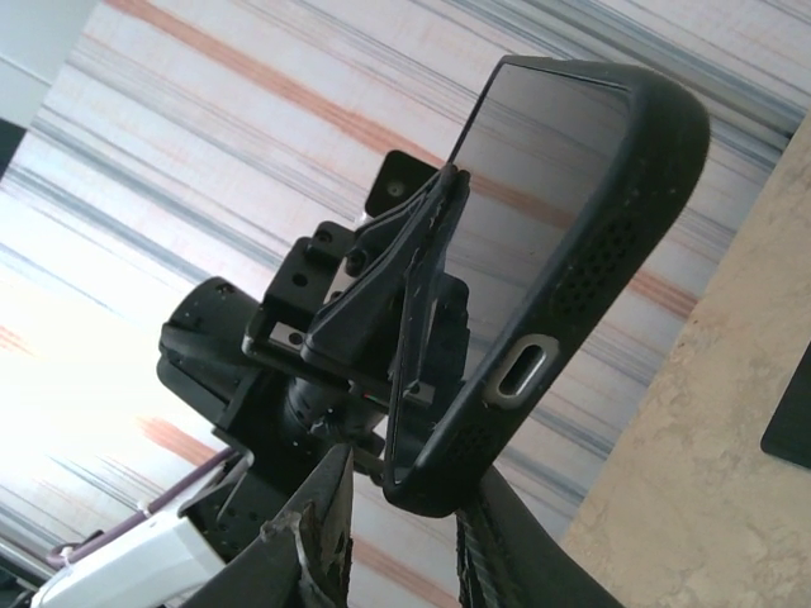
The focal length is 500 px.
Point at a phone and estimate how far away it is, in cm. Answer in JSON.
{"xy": [581, 155], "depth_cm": 6.7}
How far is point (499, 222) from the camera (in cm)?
9.6
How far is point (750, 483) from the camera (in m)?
0.39
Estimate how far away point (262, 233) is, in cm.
71.6
